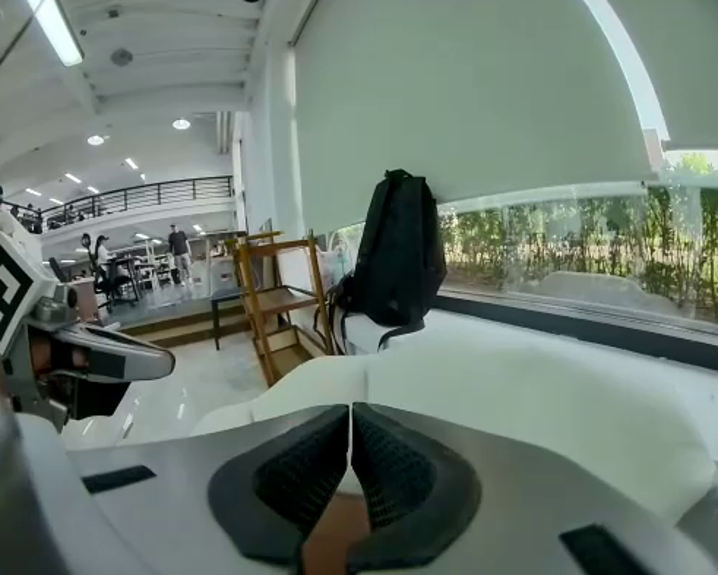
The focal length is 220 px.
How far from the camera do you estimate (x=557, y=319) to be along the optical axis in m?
0.433

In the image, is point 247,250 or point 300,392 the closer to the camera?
point 300,392

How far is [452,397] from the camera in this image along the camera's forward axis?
24.9cm

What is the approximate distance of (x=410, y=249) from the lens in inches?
23.64

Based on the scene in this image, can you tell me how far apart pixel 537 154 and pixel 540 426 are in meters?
0.523

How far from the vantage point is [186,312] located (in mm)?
1902

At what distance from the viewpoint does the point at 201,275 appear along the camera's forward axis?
2251mm

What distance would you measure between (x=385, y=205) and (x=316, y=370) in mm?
551

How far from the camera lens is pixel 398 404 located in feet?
0.973

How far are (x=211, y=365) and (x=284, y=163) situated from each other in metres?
1.509

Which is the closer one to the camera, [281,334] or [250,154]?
[281,334]

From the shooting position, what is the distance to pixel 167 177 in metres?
4.929

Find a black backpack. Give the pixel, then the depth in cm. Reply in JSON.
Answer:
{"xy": [399, 268], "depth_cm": 61.4}

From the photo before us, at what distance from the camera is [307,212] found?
1.450m

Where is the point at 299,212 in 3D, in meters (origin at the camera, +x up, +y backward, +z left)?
(0.544, -1.532, 0.434)

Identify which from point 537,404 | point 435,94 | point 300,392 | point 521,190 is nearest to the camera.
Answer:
point 537,404

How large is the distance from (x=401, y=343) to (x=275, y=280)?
1520 mm

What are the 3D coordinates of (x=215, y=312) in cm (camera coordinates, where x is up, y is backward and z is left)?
(-19.4, -156.6, 114.0)
